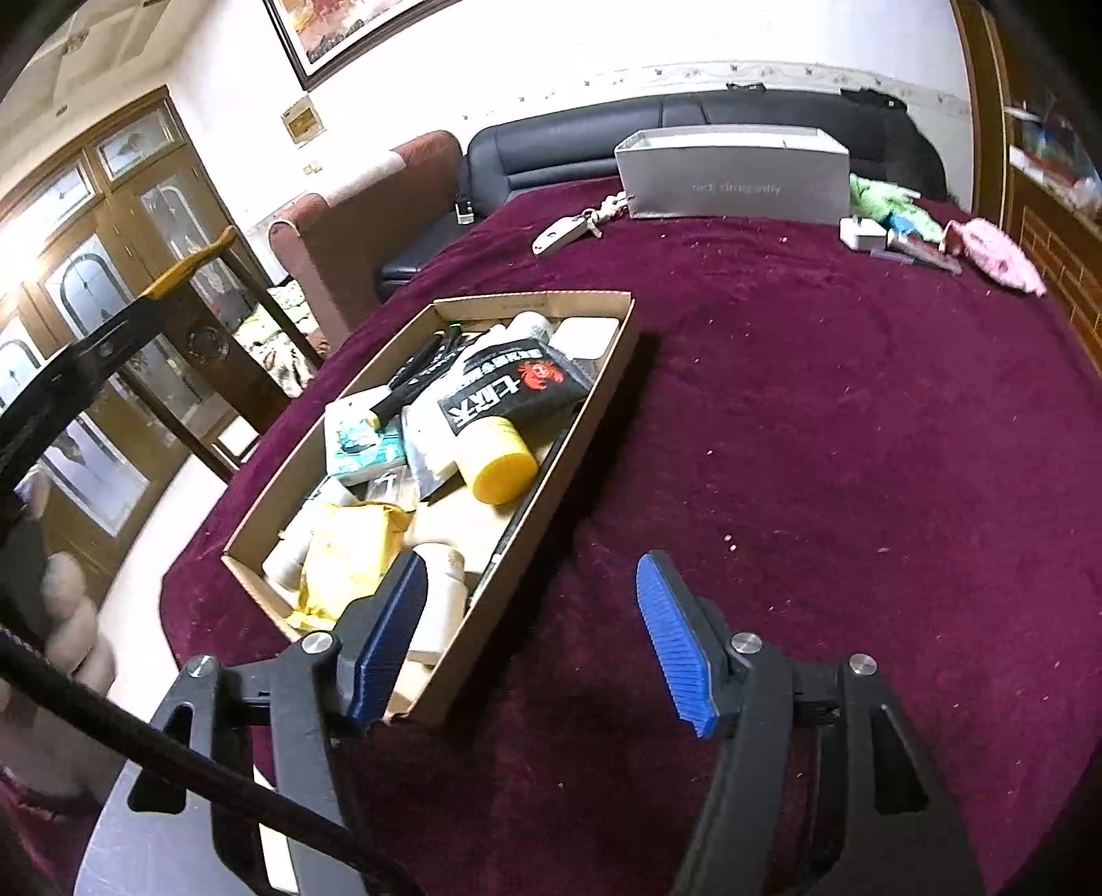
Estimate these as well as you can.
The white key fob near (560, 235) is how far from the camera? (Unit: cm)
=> ~47 centimeters
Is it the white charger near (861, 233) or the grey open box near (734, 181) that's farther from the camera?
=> The grey open box
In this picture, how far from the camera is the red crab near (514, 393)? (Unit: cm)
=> ~26 centimeters
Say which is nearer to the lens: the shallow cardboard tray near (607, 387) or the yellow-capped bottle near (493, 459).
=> The yellow-capped bottle
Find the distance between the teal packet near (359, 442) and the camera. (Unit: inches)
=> ~11 inches
